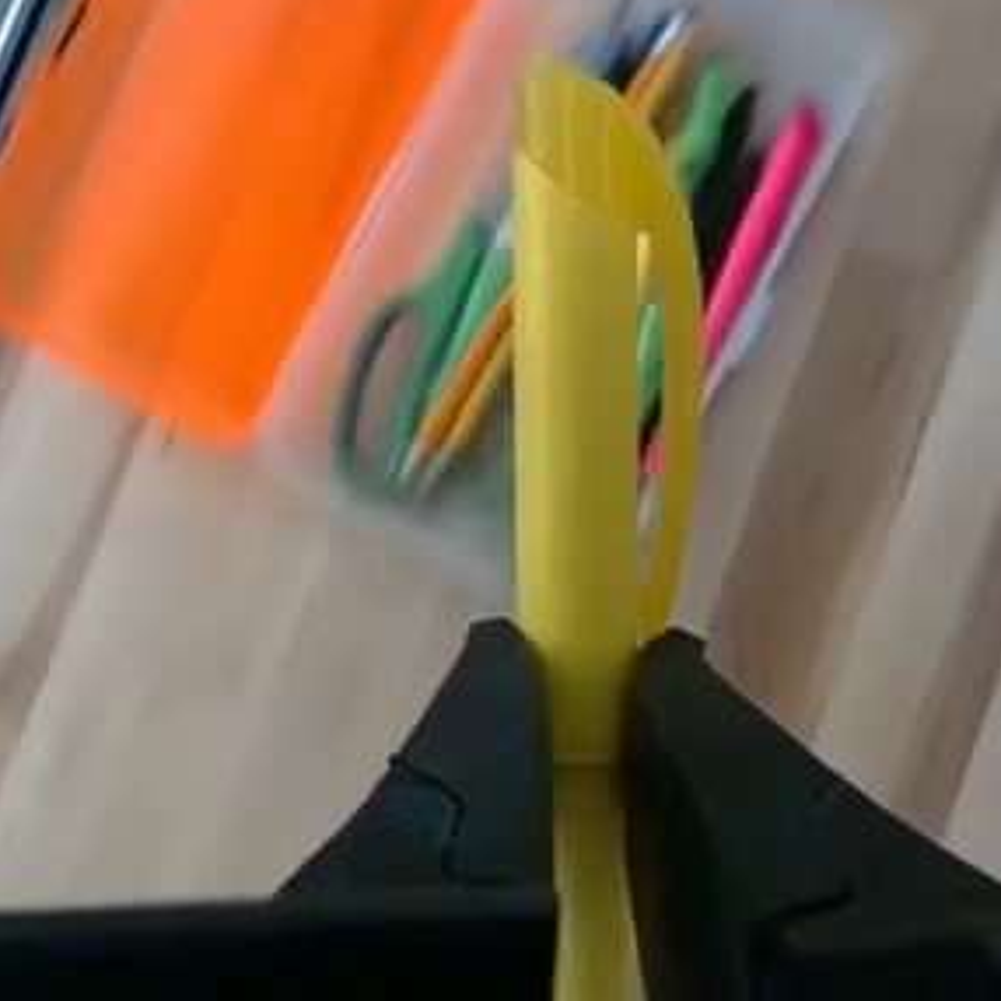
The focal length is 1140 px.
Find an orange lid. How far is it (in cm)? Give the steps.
Pixel: (260, 26)
Endpoints: (62, 17), (375, 182)
Size in the image = √((375 − 62)² + (182 − 17)²) = 354 px
Physical size ≈ 12.6 cm
Depth = focal length × physical size ÷ size in the image = 1140 × 12.6 ÷ 354 = 40.6 cm
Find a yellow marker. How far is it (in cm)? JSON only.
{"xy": [593, 187], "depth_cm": 9.5}
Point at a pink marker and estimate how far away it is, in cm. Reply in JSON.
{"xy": [796, 148], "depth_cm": 36.9}
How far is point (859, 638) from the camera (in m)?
0.355
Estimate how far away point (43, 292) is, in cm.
42.8
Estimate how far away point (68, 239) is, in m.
0.431
